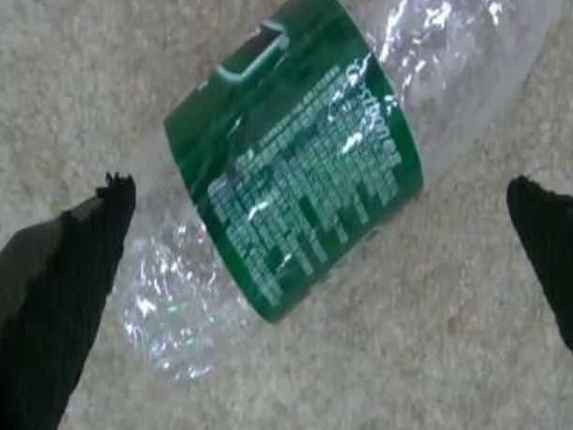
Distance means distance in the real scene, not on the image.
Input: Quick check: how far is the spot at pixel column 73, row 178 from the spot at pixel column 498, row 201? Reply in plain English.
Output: Best guess: 6.3 inches.
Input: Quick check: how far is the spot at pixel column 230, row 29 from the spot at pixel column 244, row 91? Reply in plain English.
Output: Best guess: 2.0 inches.
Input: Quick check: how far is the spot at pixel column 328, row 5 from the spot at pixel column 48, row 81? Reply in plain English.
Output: Best guess: 4.1 inches.
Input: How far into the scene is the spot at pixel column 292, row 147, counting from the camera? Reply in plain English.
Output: Estimated at 4.4 inches.
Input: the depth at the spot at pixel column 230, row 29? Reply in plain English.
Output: 6.2 inches, roughly.
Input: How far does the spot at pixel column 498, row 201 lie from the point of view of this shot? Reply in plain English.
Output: Approximately 6.9 inches.
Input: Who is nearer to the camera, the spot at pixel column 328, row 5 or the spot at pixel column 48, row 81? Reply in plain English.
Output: Should be the spot at pixel column 328, row 5.
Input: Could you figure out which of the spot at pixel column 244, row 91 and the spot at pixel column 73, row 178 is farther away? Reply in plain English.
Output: The spot at pixel column 73, row 178 is further away.
